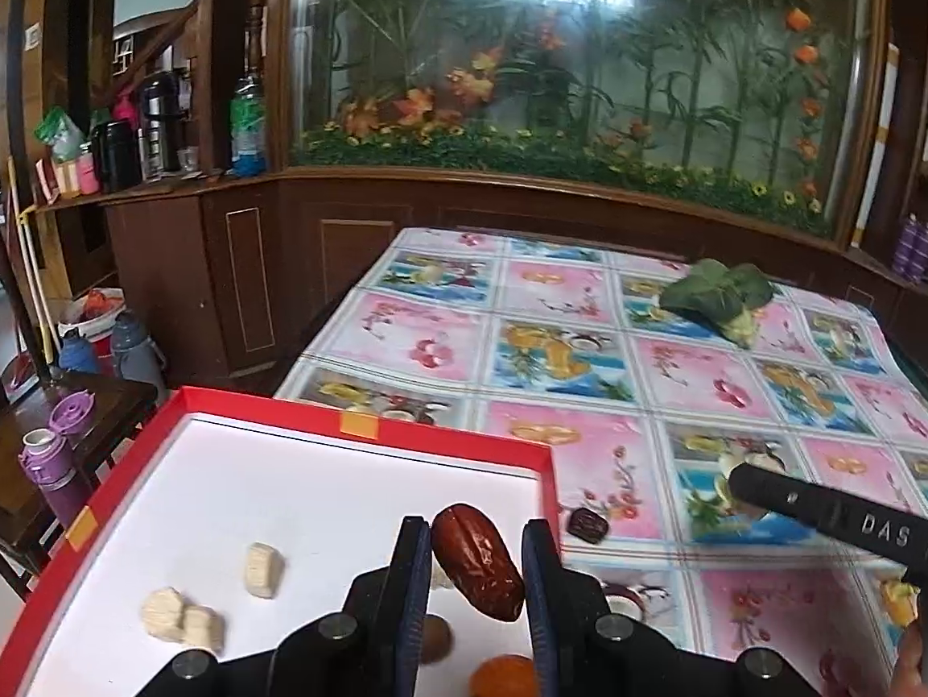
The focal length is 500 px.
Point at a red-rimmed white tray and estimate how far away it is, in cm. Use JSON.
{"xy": [289, 423], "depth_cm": 31.7}
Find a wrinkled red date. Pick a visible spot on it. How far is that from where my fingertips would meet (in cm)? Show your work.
Where the fingertips would meet: at (475, 532), depth ≈ 13.1 cm
Wrinkled red date: at (478, 572), depth ≈ 10.9 cm
Forward = object depth − fingertip depth = 10.9 − 13.1 = -2.2 cm
Right of the fingertips ≈ 0.1 cm
Down from the fingertips ≈ 0.4 cm
Total distance = √(forward² + right² + down²) = √((-2.2)² + 0.1² + 0.4²) = 2.2 cm
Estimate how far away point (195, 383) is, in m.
1.547
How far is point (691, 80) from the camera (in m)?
1.109
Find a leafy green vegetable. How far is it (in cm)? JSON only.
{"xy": [715, 298], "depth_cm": 51.9}
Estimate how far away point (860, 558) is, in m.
0.273
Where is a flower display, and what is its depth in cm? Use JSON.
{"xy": [562, 60], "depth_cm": 111.3}
